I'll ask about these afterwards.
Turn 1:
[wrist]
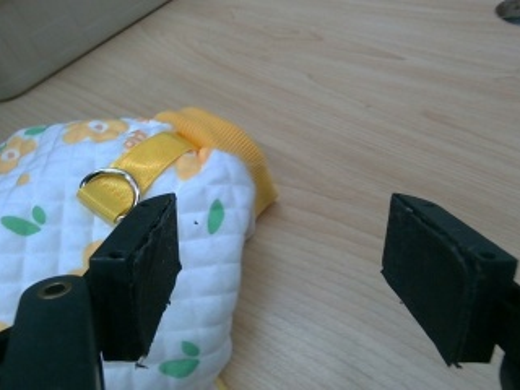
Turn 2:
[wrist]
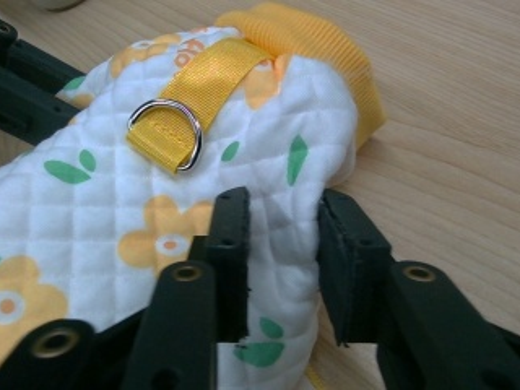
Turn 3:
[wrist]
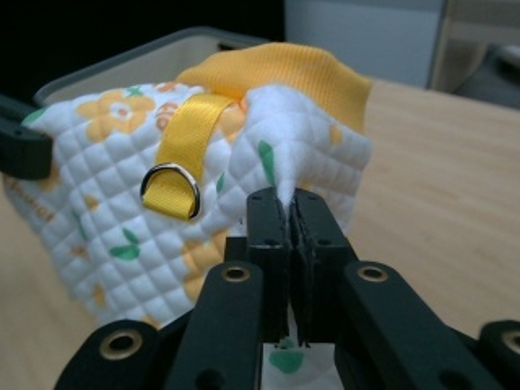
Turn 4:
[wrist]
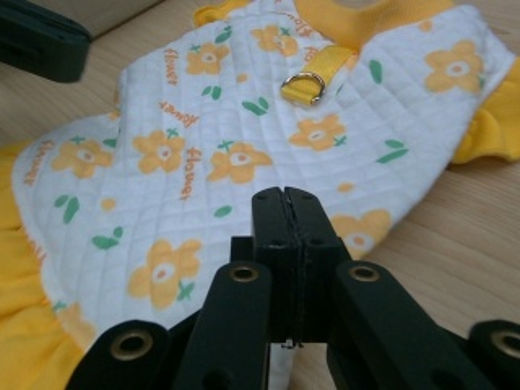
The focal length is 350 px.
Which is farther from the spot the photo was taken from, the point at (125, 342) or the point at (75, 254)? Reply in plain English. Given the point at (125, 342) and the point at (75, 254), the farther one from the lens is the point at (75, 254).
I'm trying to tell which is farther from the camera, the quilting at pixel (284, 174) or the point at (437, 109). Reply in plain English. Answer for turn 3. Given the quilting at pixel (284, 174) and the point at (437, 109), the farther one from the lens is the point at (437, 109).
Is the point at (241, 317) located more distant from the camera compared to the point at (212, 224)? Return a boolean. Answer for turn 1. True
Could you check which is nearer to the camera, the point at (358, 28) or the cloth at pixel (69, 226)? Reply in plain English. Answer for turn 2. Comparing how far the point at (358, 28) and the cloth at pixel (69, 226) are from the camera, the nearer is the cloth at pixel (69, 226).
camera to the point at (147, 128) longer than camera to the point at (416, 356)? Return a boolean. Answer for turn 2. True
